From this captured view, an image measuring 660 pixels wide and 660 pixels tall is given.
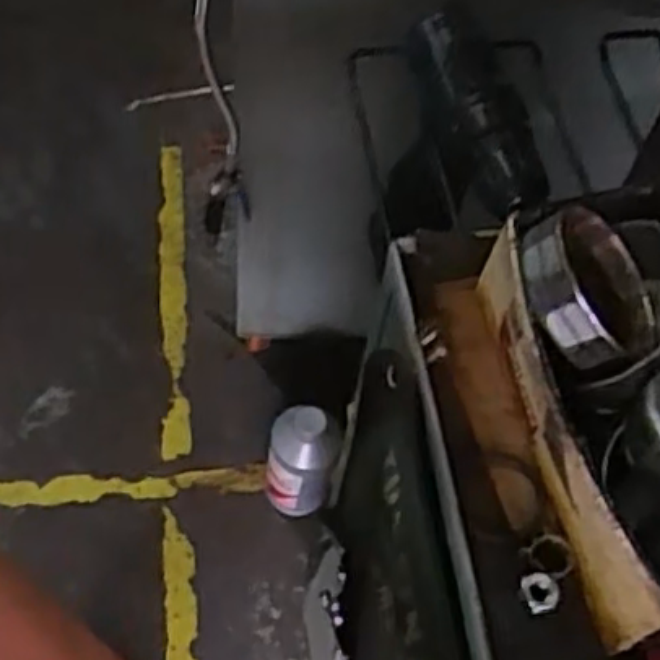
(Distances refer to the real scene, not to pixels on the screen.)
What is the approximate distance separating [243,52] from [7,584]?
755mm

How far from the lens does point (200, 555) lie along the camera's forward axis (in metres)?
1.444

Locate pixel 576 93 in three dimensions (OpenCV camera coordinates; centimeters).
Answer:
(25.8, -25.0, 107.1)

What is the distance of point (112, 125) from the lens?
185.6 cm

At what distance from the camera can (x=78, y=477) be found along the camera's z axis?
1.496 m

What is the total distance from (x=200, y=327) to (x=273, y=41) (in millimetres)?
771

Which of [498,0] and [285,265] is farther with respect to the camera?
[285,265]

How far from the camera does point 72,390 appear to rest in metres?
1.578

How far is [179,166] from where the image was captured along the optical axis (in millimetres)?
1793

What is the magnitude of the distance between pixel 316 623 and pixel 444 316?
0.942m

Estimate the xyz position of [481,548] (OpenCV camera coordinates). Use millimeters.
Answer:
(73, 106, 476)

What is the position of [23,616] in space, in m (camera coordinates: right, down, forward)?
(-0.119, 0.111, 0.365)

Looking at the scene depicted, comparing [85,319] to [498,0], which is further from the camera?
[85,319]

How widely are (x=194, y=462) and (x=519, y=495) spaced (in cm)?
111.1

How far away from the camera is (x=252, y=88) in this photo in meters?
1.054

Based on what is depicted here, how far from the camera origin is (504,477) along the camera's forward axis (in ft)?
1.613

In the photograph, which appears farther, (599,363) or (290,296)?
(290,296)

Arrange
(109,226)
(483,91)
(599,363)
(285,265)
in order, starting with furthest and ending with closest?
(109,226) > (285,265) > (483,91) > (599,363)

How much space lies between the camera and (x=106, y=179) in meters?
1.795

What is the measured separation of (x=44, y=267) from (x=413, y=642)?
136.2cm

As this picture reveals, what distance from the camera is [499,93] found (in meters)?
0.596

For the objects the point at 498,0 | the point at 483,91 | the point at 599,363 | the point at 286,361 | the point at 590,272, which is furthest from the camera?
the point at 286,361

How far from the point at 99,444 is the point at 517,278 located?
1.159 metres
